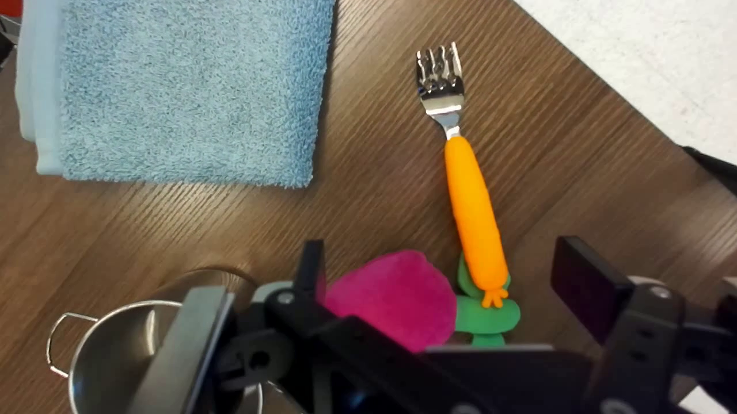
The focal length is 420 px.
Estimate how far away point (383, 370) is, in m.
0.079
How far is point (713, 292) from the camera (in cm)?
25.0
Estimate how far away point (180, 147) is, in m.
0.231
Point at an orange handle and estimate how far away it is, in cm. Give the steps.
Position in the image: (474, 219)
Edges: (454, 137), (497, 307)
Size in the image = √((497 − 454)² + (307 − 137)²) = 175 px
Physical size ≈ 9.7 cm
Distance = focal length × physical size ÷ size in the image = 420 × 9.7 ÷ 175 = 23.3 cm
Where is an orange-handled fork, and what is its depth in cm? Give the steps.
Position in the image: (439, 64)
Edges: (432, 49), (491, 305)
Size in the image = √((491 − 432)² + (305 − 49)²) = 263 px
Physical size ≈ 14.8 cm
Distance = focal length × physical size ÷ size in the image = 420 × 14.8 ÷ 263 = 23.6 cm
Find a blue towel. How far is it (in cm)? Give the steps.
Position in the image: (190, 79)
Edges: (60, 84), (321, 94)
Size in the image = √((321 − 60)² + (94 − 84)²) = 261 px
Physical size ≈ 13.8 cm
Distance = focal length × physical size ÷ size in the image = 420 × 13.8 ÷ 261 = 22.2 cm
